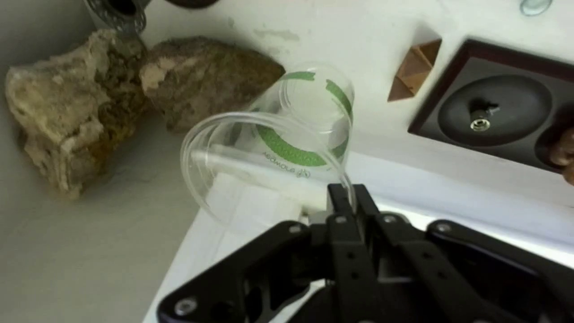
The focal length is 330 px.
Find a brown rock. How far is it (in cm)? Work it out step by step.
Pixel: (204, 80)
Edges: (148, 97), (257, 51)
Size in pixels = sqrt((257 - 148)**2 + (97 - 51)**2) = 118 px
Real size ~ 11.2 cm
Distance = focal length * real size / size in pixels = 330 * 11.2 / 118 = 31.3 cm
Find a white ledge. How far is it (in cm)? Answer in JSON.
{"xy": [370, 27], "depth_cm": 27.4}
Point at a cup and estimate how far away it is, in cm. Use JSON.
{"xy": [289, 148], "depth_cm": 17.4}
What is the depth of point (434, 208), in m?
0.361
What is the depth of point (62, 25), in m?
0.311
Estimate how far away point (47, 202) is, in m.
0.352
